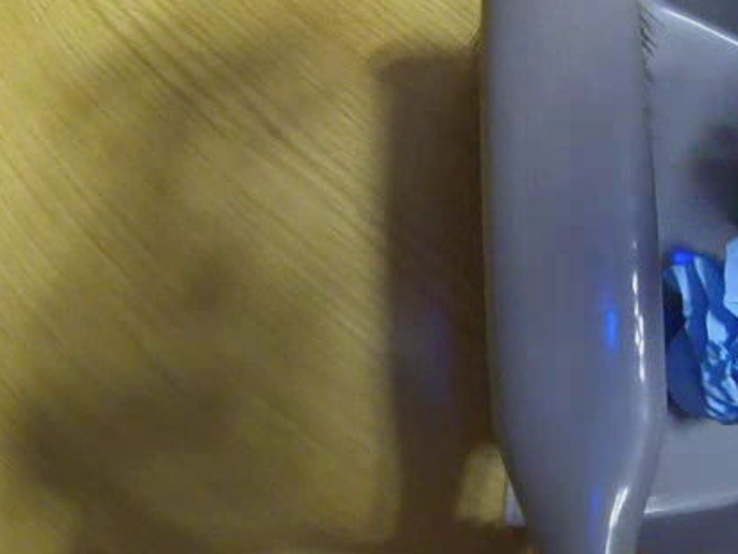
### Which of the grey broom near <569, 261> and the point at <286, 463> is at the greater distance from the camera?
The point at <286, 463> lies farther out.

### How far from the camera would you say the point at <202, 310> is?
Somewhere near 173 millimeters.

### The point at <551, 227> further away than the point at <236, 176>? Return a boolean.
False

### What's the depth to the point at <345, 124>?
About 172 millimeters.

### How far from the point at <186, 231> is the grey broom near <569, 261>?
121 millimeters

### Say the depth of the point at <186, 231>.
Close to 174 millimeters.

